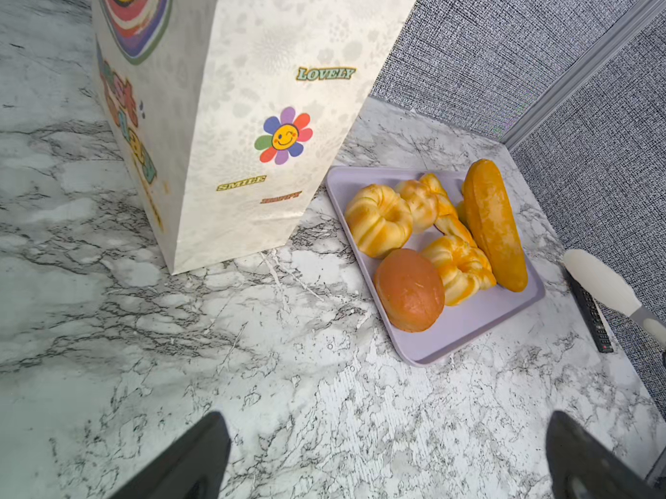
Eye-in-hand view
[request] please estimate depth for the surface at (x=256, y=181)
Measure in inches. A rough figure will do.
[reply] About 9 inches
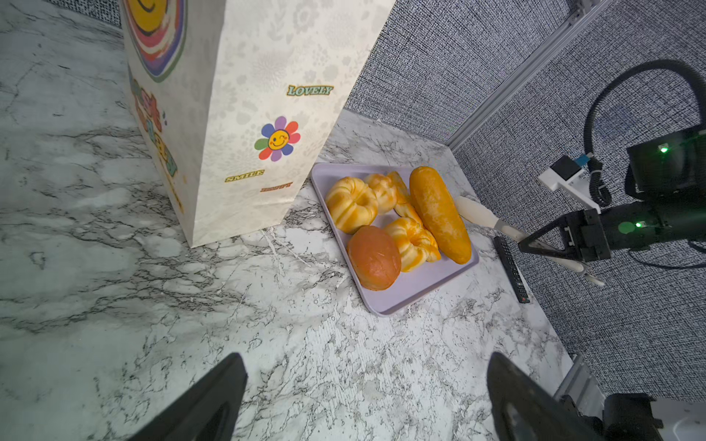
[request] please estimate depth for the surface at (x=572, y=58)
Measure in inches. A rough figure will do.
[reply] About 26 inches
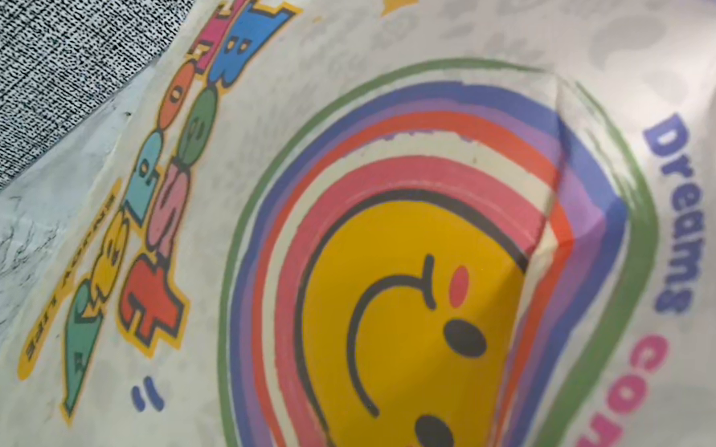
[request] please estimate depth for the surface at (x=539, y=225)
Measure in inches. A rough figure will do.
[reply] About 3 inches
